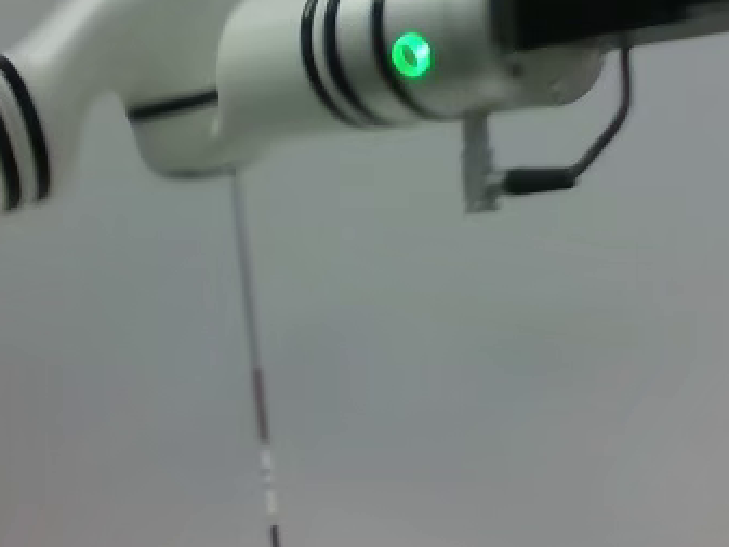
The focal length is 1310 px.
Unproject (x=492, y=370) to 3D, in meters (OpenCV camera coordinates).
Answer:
(0.082, 0.062, 0.845)

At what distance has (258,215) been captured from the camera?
821 mm

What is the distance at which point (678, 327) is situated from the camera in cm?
85.8

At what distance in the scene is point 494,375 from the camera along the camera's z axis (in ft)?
2.774

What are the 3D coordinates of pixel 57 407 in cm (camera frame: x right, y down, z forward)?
(-18.9, 8.2, 81.1)

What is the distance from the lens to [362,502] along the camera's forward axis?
0.839m

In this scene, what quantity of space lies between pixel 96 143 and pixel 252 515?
252mm

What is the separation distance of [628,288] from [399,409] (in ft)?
0.553

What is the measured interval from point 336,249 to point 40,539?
253mm

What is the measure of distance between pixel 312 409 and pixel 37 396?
169mm

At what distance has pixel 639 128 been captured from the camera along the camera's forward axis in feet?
2.790

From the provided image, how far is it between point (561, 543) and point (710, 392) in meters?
0.138

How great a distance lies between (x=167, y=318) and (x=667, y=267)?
0.324 metres

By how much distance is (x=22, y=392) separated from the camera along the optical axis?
80.8 centimetres

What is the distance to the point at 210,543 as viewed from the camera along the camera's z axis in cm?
82.8

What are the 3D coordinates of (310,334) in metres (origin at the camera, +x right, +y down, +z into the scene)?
(-0.034, 0.038, 0.830)

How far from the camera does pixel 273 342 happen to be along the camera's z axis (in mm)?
828

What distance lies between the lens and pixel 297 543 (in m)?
0.836
